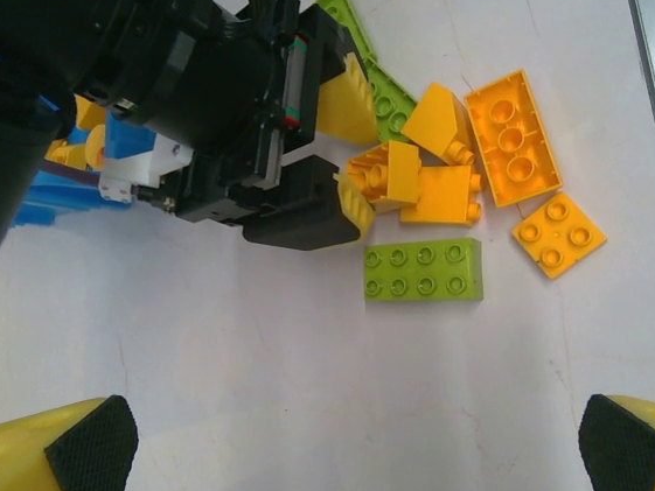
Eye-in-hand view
Q1. Are you pointing at the green brick at (432, 271) closely enough that the miss is under 0.024 m? (yes/no)
A1. No.

Q2. fingertips to the green brick at (432, 271), forward component along the gripper's axis only? I need it in metres. Leave out the unit.
A2. 0.144

